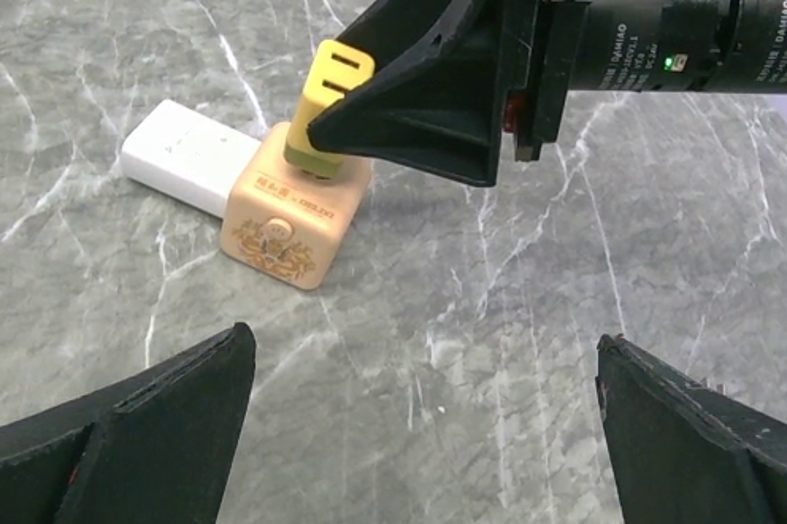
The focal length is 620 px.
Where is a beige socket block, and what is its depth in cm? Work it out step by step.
Position in the image: (286, 221)
Endpoints: (238, 179), (346, 230)
Size in the image = √((346 − 238)² + (230 − 179)²) = 119 px
Physical size ≈ 5.5 cm
Depth = focal length × physical size / size in the image = 620 × 5.5 / 119 = 28.7 cm
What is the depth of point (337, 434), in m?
0.305
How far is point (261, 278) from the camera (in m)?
0.332
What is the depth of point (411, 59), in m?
0.220
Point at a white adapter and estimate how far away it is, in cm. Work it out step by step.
Position in the image: (181, 153)
Endpoints: (168, 196), (204, 117)
Size in the image = √((204 − 168)² + (196 − 117)²) = 87 px
Physical size ≈ 4.7 cm
Depth = focal length × physical size / size in the image = 620 × 4.7 / 87 = 33.5 cm
